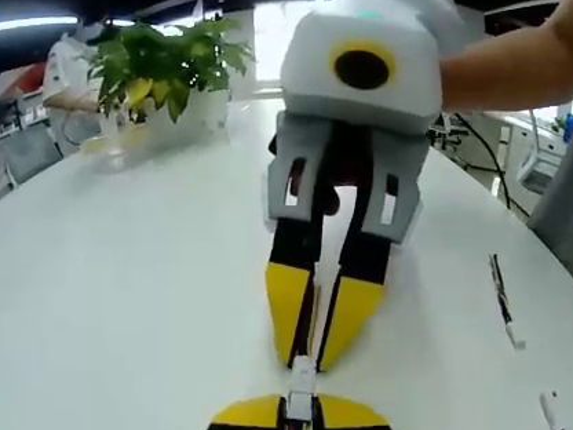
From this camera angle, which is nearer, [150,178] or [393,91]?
[393,91]

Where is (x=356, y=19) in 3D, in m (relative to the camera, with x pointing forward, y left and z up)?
(0.097, -0.026, 0.081)

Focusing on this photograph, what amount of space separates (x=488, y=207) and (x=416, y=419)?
0.29 m

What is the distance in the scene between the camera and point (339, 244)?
0.23 metres

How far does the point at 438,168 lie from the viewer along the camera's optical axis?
0.42 metres

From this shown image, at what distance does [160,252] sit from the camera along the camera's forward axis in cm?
23.2

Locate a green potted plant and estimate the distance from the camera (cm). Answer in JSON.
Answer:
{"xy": [163, 68], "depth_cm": 49.8}

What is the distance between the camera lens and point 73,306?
173 millimetres

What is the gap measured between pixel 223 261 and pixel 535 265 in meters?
0.27

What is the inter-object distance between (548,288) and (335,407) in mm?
214

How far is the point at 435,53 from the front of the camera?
0.326ft

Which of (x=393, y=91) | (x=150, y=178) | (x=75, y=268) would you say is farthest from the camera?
(x=150, y=178)

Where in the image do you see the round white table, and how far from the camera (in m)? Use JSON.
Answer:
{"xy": [101, 319], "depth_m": 0.163}

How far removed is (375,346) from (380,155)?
102 mm

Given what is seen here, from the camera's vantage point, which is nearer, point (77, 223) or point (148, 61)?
point (77, 223)

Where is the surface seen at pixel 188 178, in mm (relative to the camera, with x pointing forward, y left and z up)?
(406, 142, 56)

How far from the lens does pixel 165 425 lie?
0.10m

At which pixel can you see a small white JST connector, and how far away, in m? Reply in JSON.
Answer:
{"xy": [300, 400], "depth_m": 0.105}

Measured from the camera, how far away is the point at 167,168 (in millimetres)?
468

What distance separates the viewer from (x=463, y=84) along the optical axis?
20.1cm
